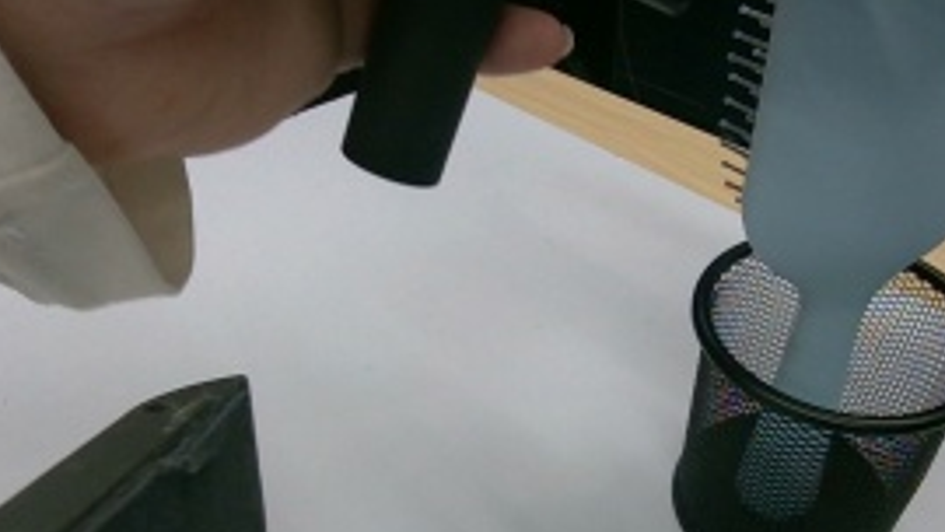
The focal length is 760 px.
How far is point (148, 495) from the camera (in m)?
0.063
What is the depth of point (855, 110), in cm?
17.1
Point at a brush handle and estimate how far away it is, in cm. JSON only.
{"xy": [834, 288], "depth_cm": 20.9}
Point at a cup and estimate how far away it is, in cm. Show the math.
Position in the image: (827, 477)
Edges: (691, 410), (941, 439)
Span in pixels = √((941 − 691)² + (439 − 410)²) = 252 px
Physical span ≈ 7.6 cm
Depth = focal length × physical span / span in pixels = 760 × 7.6 / 252 = 22.9 cm
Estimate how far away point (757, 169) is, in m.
0.190
